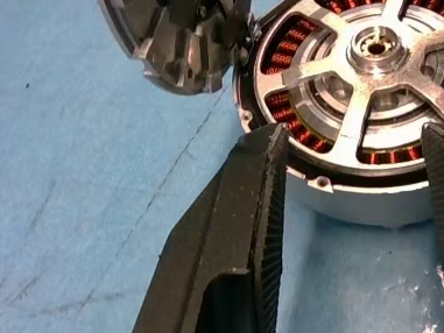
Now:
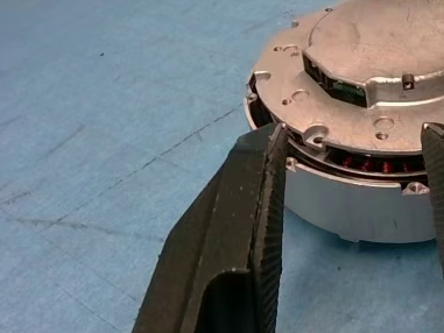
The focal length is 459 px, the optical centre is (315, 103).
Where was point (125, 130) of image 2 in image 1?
[105, 172]
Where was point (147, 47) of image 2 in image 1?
[75, 61]
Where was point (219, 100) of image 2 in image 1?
[189, 105]
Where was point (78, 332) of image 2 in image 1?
out of view
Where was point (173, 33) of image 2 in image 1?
[96, 35]
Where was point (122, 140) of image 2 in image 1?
[108, 184]
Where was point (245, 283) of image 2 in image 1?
on the gripper
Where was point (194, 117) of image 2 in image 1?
[171, 133]
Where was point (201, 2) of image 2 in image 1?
out of view
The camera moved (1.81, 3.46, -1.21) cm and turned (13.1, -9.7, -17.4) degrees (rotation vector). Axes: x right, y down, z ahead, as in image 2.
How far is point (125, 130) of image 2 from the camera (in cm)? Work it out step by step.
Match in image 1: (105, 172)
Lens distortion: small
Without the rotation = (105, 172) rotated by (-13.1, 9.7, 17.4) degrees = (159, 220)
Shift in y = 220 - 130 = 90 px
Pixels from centre = 220 - 103 = 117 px
Depth = (focal length * move down - pixels from centre * move ahead) / shift = (459 * 3.46 - 117 * (-1.21)) / 90 = (1588.14 - (-141.57)) / 90 = 1729.71 / 90 = 19.2 cm
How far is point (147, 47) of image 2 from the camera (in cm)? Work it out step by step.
Match in image 1: (75, 61)
Lens distortion: small
Without the rotation = (75, 61) rotated by (-13.1, 9.7, 17.4) degrees = (174, 111)
Shift in y = 111 - 47 = 64 px
Pixels from centre = 111 - 103 = 8 px
Depth = (focal length * move down - pixels from centre * move ahead) / shift = (459 * 3.46 - 8 * (-1.21)) / 64 = (1588.14 - (-9.68)) / 64 = 1597.82 / 64 = 25.0 cm
